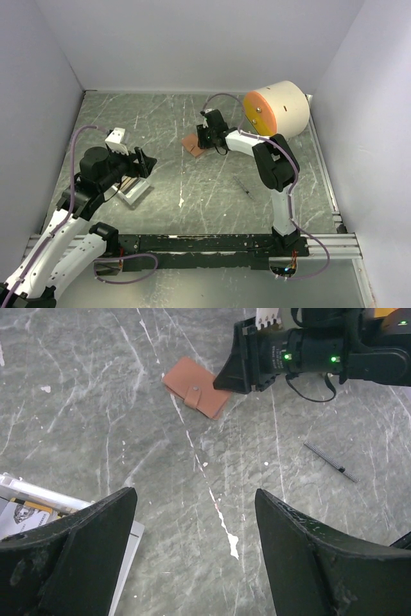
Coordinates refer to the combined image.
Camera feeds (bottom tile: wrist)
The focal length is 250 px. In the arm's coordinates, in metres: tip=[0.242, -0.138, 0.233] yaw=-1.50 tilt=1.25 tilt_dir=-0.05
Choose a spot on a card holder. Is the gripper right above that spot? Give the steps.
Card holder: pixel (196, 396)
Going straight down, the gripper lands at: (157, 531)
Gap right in the image: about 0.046 m
Gap up in the image: about 0.217 m
Image right, in the arm's axes = (cos(yaw), sin(yaw)) = (cos(-1.50), sin(-1.50)) = (0.071, -0.997)
Image up, in the arm's axes = (-sin(yaw), cos(yaw)) = (0.997, 0.071)
Move = gap right * image right + gap up * image up = 0.046 * (0.071, -0.997) + 0.217 * (0.997, 0.071) = (0.220, -0.030) m
Target = tip + move = (0.242, -0.138) + (0.220, -0.030) = (0.462, -0.168) m
Length of the move = sqrt(0.220^2 + (-0.030)^2) = 0.222 m
Lined up (within 0.02 m)? 0.222 >= 0.02, so no
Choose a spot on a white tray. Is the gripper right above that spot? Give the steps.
White tray: pixel (38, 494)
Going straight down, the gripper lands at: (157, 531)
Gap right in the image: about -0.130 m
Gap up in the image: about 0.023 m
Image right, in the arm's axes = (cos(yaw), sin(yaw)) = (cos(-1.50), sin(-1.50)) = (0.071, -0.997)
Image up, in the arm's axes = (-sin(yaw), cos(yaw)) = (0.997, 0.071)
Move = gap right * image right + gap up * image up = -0.130 * (0.071, -0.997) + 0.023 * (0.997, 0.071) = (0.014, 0.131) m
Target = tip + move = (0.242, -0.138) + (0.014, 0.131) = (0.256, -0.007) m
Length of the move = sqrt(0.014^2 + 0.131^2) = 0.132 m
Lined up (within 0.02 m)? 0.132 >= 0.02, so no
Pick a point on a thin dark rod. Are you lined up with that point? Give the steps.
Thin dark rod: pixel (330, 462)
Going straight down, the gripper lands at: (157, 531)
Gap right in the image: about 0.319 m
Gap up in the image: about 0.137 m
Image right, in the arm's axes = (cos(yaw), sin(yaw)) = (cos(-1.50), sin(-1.50)) = (0.071, -0.997)
Image up, in the arm's axes = (-sin(yaw), cos(yaw)) = (0.997, 0.071)
Move = gap right * image right + gap up * image up = 0.319 * (0.071, -0.997) + 0.137 * (0.997, 0.071) = (0.159, -0.308) m
Target = tip + move = (0.242, -0.138) + (0.159, -0.308) = (0.401, -0.446) m
Length of the move = sqrt(0.159^2 + (-0.308)^2) = 0.347 m
Lined up (within 0.02 m)? 0.347 >= 0.02, so no
